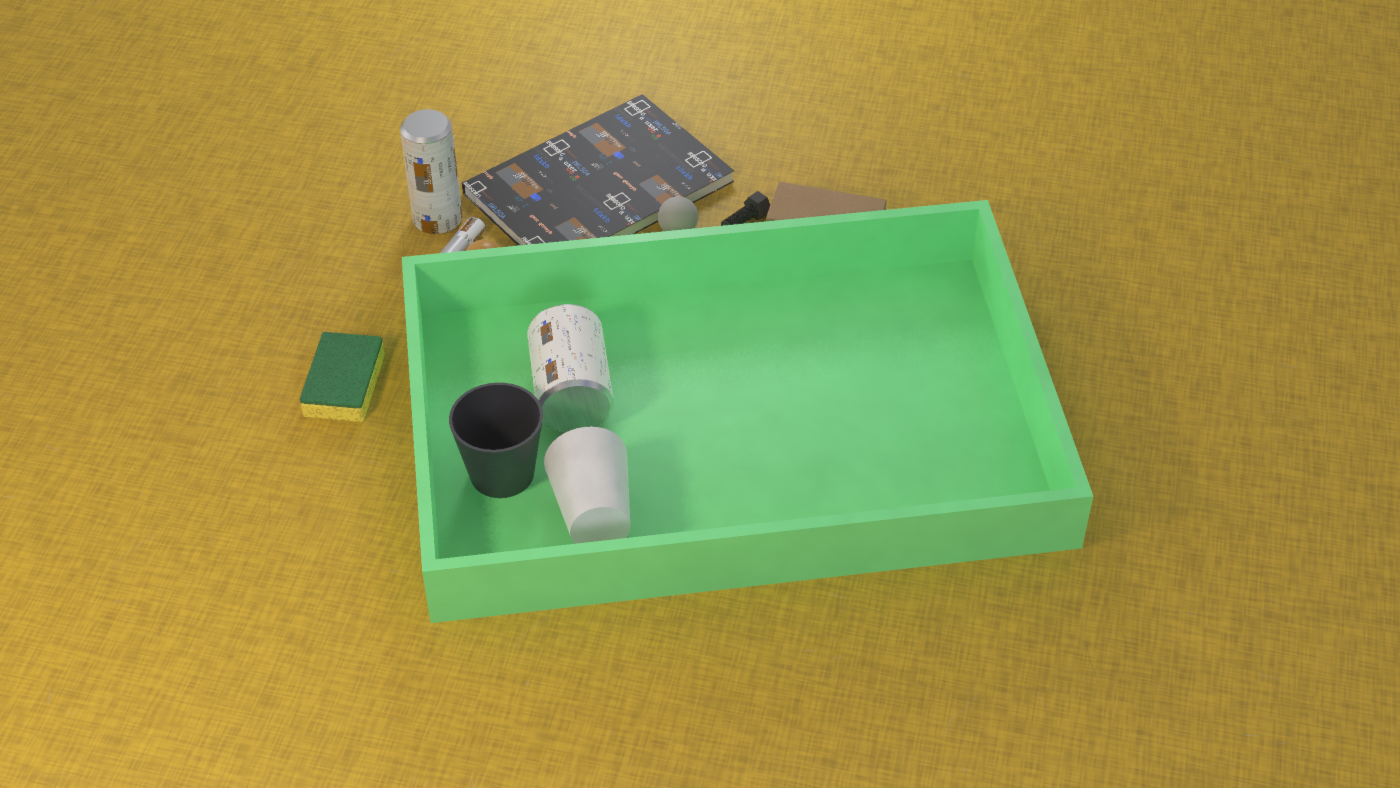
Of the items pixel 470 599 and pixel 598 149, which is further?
pixel 598 149

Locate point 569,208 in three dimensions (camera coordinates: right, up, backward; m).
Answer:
(-0.139, 0.198, -2.177)

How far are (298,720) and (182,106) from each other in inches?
33.86

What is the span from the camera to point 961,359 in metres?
2.04

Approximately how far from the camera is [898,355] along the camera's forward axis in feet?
6.72

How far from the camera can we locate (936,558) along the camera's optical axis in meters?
1.86

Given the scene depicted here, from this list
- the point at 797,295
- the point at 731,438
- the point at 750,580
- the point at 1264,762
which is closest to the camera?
the point at 1264,762

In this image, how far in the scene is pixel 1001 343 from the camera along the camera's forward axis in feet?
6.75

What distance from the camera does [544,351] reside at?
6.434ft

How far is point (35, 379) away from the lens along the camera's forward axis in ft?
6.66

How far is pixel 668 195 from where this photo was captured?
2191 millimetres

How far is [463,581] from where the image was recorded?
1.79 m

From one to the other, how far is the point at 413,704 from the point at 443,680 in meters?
0.04

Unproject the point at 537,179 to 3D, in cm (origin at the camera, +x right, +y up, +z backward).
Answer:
(-17.6, 23.2, -220.8)

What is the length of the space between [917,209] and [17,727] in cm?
99.6

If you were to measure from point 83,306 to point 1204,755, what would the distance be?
3.909 ft

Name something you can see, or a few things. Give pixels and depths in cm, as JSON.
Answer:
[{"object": "cup", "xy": [496, 429], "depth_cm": 194.3}, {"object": "can", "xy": [570, 367], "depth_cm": 193.5}]

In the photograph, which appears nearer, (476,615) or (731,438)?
(476,615)
